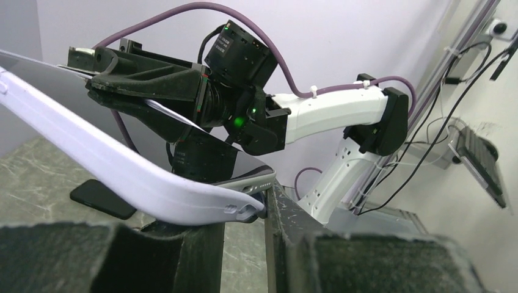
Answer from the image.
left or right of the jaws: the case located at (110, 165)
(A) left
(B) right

(A)

